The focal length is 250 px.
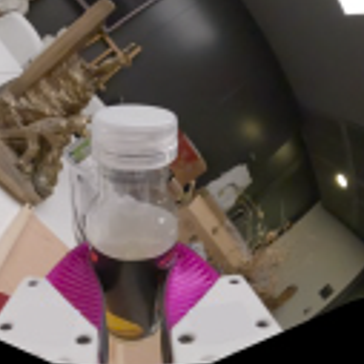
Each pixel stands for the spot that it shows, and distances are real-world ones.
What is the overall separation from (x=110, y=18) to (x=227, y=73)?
4.438ft

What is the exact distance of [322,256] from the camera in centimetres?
359.5

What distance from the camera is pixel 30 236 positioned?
38.8 centimetres

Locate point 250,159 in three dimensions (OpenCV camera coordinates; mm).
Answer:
(864, -261, 3038)

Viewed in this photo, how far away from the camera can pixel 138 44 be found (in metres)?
2.13

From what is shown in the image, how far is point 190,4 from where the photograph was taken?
2.09m

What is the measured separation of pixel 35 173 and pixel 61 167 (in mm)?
139

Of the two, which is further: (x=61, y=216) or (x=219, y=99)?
(x=219, y=99)

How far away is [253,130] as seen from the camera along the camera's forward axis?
288.7 cm

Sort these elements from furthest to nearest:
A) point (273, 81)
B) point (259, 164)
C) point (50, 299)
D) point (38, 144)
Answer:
point (259, 164)
point (273, 81)
point (38, 144)
point (50, 299)

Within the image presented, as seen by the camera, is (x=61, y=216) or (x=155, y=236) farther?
(x=61, y=216)

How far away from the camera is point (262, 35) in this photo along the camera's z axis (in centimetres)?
243.7

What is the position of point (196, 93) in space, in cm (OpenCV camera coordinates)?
(17.1, -91.3, 250.2)

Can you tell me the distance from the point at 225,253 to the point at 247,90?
221.9 cm

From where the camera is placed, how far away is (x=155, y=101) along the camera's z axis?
242.2 centimetres

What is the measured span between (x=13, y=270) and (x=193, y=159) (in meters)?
2.05

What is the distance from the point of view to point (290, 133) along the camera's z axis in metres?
3.09

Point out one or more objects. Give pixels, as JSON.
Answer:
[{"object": "clear plastic bottle", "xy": [127, 221]}]
